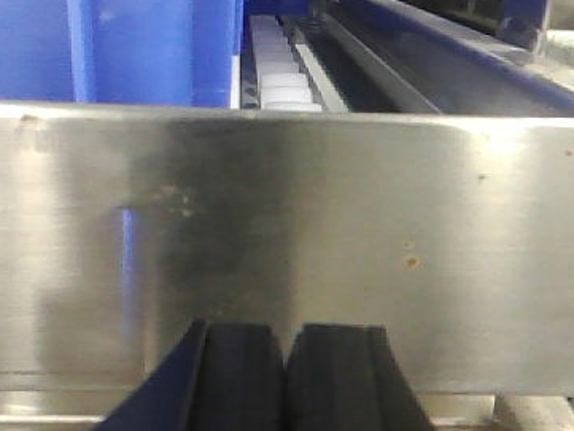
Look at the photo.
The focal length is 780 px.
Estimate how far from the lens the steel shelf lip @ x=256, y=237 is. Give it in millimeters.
182 mm
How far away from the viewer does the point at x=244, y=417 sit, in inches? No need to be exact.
4 in
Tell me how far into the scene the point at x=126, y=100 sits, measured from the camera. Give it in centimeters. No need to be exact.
19 cm
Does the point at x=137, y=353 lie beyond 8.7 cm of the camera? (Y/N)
Y
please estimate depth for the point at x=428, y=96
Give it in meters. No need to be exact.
0.35 m
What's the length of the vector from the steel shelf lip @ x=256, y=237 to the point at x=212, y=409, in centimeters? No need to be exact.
9 cm
